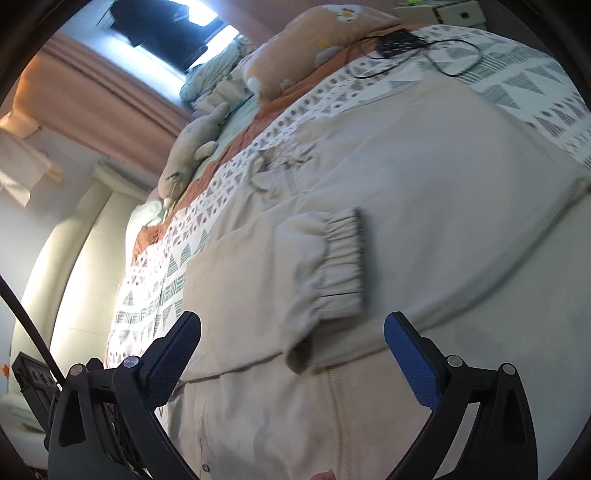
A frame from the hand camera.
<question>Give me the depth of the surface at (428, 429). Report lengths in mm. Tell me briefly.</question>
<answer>It's about 40 millimeters away.</answer>
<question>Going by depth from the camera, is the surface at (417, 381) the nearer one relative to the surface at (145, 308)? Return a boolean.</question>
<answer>True</answer>
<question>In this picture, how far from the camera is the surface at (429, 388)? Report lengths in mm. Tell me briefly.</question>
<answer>Approximately 64 millimeters.</answer>
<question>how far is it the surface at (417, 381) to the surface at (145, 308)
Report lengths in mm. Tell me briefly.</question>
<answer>Just about 768 millimeters.</answer>
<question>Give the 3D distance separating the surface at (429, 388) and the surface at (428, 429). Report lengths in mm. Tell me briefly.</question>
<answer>Best guess: 28 millimeters.</answer>
